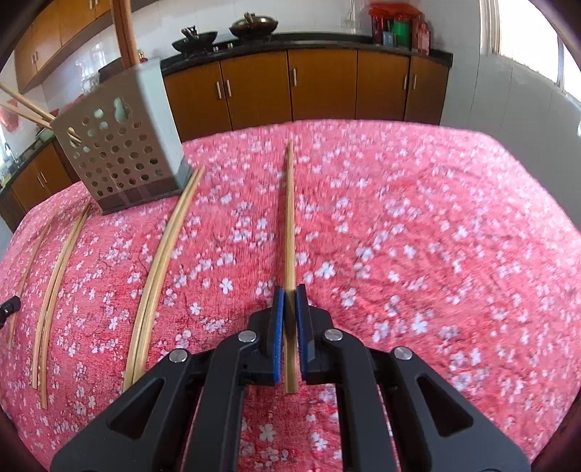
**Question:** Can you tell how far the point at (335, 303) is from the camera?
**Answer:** about 5.0 inches

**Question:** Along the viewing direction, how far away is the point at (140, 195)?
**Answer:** about 8.2 inches

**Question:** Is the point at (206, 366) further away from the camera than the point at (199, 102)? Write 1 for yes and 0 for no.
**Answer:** 0

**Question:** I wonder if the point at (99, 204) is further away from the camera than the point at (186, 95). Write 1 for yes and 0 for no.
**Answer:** 0

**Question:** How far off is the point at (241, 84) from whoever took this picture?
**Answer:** about 41.4 inches

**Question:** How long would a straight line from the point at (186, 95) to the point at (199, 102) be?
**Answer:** about 3.8 inches

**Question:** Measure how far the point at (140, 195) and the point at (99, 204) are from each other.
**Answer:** about 2.7 inches

